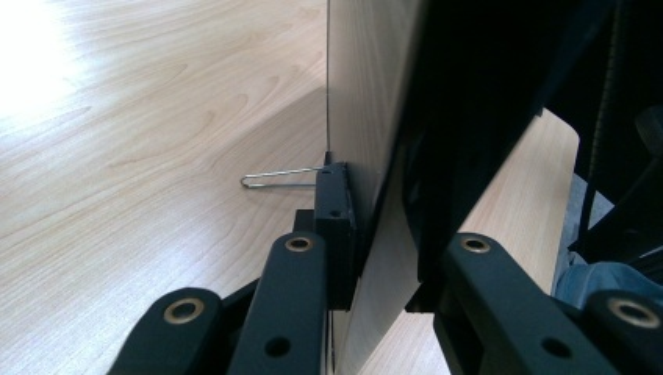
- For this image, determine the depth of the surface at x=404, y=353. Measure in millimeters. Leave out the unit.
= 244
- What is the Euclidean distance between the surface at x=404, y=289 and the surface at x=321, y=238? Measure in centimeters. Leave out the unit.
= 2.3
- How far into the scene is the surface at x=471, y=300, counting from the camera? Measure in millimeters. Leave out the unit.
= 64
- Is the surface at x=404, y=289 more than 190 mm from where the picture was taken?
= no
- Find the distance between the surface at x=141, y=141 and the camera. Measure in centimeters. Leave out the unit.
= 27.0
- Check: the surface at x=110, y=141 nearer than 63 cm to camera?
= yes
